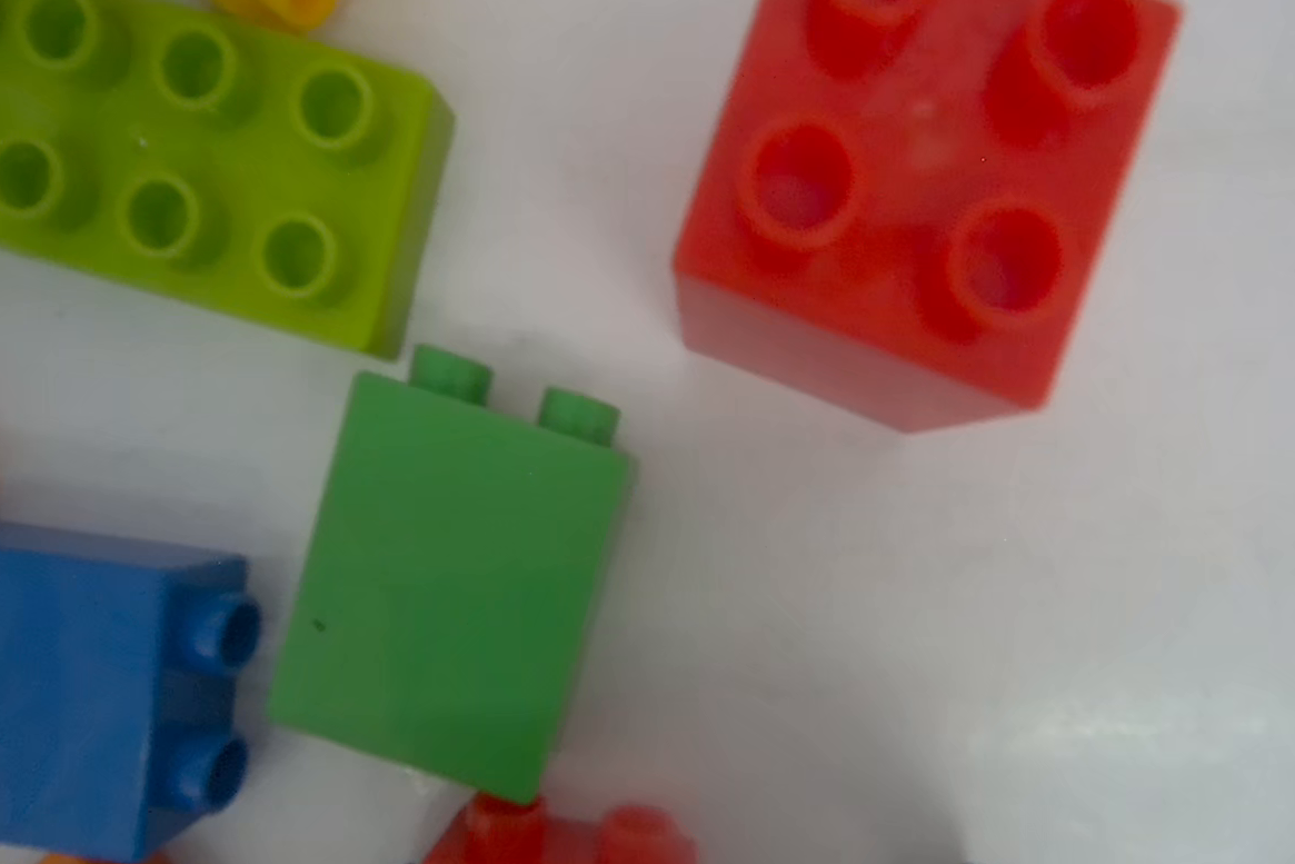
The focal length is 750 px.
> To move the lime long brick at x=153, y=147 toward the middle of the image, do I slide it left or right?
Right
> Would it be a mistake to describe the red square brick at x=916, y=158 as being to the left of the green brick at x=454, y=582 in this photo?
Yes
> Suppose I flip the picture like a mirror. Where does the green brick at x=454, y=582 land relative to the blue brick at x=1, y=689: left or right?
Left
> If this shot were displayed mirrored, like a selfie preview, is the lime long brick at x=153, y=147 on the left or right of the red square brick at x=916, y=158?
Right
